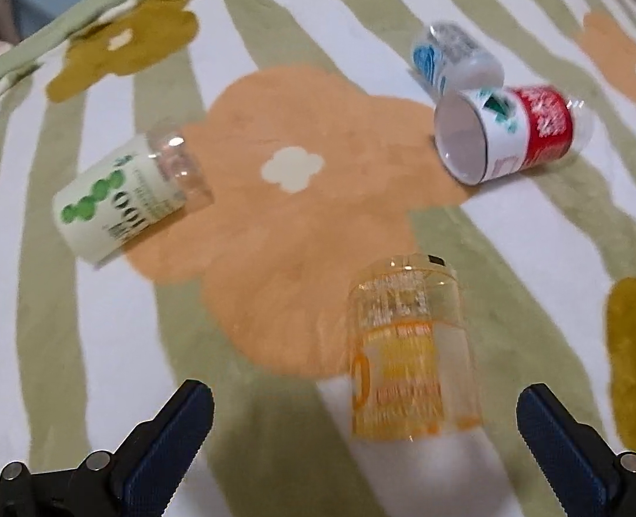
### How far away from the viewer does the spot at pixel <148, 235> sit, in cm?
23.9

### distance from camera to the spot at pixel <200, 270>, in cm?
22.0

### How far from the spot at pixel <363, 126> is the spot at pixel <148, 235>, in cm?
18.1

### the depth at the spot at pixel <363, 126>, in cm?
27.3

